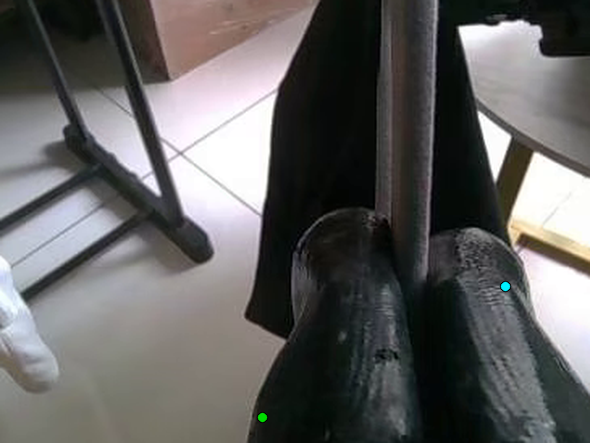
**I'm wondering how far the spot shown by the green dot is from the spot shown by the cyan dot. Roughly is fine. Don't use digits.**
three centimetres

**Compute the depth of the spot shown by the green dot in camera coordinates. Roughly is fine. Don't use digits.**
seven centimetres

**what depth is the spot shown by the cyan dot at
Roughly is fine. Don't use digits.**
eight centimetres

